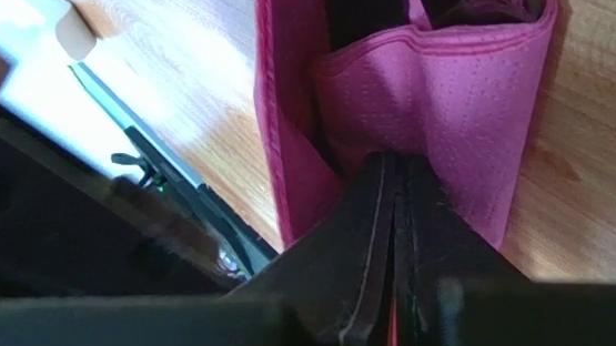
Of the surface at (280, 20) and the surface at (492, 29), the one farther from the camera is the surface at (280, 20).
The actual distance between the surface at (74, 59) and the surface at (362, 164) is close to 37.8 centimetres.
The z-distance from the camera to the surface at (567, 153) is 10.5 centimetres.
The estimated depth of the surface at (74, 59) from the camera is 47.4 centimetres.
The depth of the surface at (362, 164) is 13.9 centimetres.
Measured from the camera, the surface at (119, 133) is 71.9 centimetres away.
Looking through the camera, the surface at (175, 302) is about 3.7 centimetres away.
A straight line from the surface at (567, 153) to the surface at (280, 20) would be 5.7 centimetres long.
